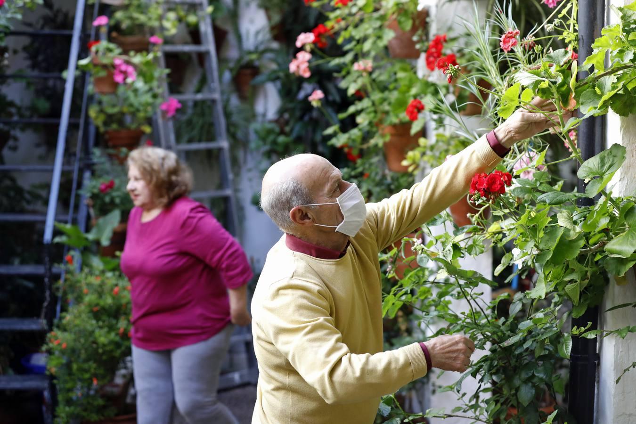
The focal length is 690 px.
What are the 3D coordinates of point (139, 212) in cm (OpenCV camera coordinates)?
(-86, 0, 330)

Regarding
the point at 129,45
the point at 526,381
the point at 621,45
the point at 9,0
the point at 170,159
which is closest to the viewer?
the point at 621,45

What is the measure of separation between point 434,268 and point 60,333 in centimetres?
195

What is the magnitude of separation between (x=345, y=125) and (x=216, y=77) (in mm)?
1020

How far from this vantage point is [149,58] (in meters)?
4.46

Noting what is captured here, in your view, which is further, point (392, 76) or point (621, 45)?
point (392, 76)

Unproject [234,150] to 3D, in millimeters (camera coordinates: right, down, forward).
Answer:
(-652, -476, 5359)

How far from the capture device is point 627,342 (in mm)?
1633

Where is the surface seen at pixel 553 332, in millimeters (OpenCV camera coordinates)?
(545, 280, 1590)

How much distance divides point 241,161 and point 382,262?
8.99 feet

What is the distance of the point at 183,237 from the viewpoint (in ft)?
10.1

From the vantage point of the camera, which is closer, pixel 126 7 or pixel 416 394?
pixel 416 394

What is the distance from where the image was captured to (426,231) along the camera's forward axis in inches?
76.5

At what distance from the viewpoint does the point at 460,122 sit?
2016mm

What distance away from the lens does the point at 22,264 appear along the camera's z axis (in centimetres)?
479

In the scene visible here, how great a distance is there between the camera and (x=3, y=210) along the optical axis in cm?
489

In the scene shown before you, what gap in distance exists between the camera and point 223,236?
3121mm

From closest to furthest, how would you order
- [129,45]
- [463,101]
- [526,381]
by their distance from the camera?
[526,381], [463,101], [129,45]

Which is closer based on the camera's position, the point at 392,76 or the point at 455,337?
the point at 455,337

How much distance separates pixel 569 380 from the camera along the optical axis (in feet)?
5.57

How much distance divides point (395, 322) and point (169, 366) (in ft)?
4.18

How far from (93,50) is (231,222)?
1.48 meters

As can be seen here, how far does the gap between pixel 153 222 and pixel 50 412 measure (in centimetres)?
125
